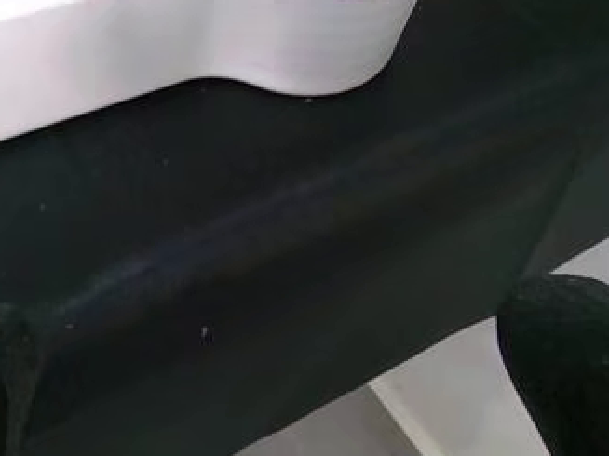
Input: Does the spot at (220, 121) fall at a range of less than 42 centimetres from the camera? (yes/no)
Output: Yes
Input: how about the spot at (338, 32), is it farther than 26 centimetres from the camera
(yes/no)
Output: No
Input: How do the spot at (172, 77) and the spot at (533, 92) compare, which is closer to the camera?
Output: spot at (172, 77)
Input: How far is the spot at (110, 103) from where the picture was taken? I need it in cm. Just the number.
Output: 20.9
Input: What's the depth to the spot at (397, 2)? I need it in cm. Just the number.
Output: 20.9
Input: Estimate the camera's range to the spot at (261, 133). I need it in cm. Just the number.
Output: 21.6
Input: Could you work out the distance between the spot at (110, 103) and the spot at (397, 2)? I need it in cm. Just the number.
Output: 8.3
